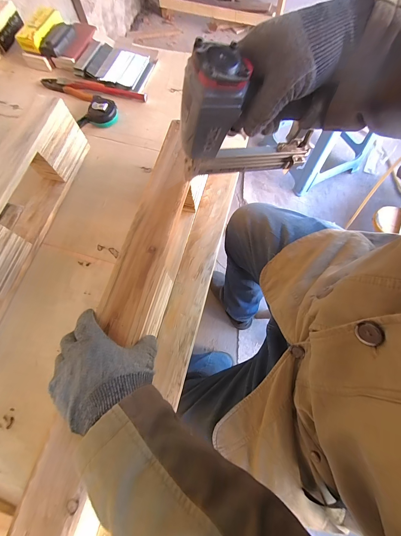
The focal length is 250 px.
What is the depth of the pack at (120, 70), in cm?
63.8
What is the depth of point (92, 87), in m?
0.61
